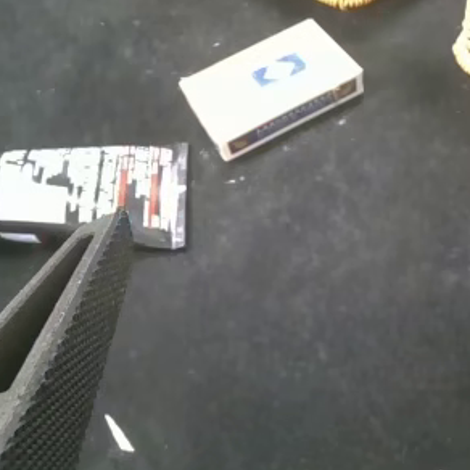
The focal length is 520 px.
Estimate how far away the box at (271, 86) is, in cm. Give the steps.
Real size ~ 9.5 cm
Opposite edges: (201, 122), (343, 51)
Size in the image = sqrt((343 - 201)**2 + (122 - 51)**2) = 159 px
Depth = focal length * real size / size in the image = 520 * 9.5 / 159 = 31.1 cm
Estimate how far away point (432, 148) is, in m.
0.290
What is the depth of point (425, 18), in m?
0.344
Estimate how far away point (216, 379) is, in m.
0.244
